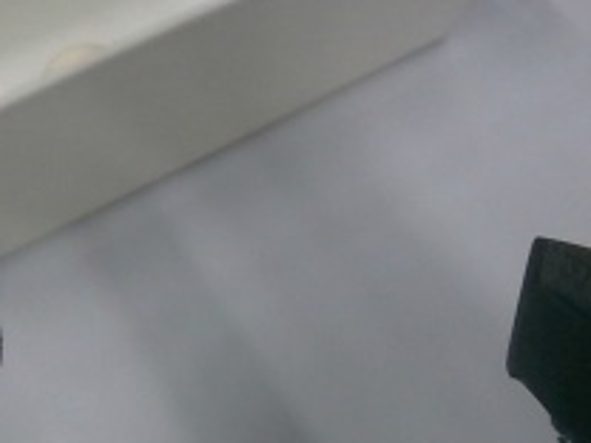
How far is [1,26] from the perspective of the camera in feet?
0.802

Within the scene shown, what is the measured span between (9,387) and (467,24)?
0.258 m

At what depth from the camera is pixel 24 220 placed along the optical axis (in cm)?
20.5

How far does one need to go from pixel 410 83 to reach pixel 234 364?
0.493 ft

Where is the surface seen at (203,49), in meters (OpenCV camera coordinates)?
(-0.028, -0.051, 0.184)

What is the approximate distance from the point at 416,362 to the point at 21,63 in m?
0.208

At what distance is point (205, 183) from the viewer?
10.00 inches

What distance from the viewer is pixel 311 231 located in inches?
9.98

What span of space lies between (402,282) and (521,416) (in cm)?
6.3

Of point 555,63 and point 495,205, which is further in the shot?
point 555,63

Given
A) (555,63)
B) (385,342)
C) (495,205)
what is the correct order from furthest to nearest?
(555,63) > (495,205) > (385,342)

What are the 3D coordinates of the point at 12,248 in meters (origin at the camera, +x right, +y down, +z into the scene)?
(-0.106, 0.010, 0.219)

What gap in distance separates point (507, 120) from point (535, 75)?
3.0cm

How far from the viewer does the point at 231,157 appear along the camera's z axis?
0.261 metres

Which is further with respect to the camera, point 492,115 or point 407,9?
point 492,115

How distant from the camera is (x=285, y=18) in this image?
197 millimetres

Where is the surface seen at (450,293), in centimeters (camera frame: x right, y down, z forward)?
(5.9, 2.8, 25.3)

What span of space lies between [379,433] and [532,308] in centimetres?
14.9

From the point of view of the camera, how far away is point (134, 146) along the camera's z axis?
0.208 meters

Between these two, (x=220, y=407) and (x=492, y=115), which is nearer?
(x=220, y=407)

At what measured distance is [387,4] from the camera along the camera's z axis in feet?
0.756

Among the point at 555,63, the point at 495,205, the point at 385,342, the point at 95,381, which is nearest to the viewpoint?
the point at 95,381

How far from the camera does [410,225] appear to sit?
262mm
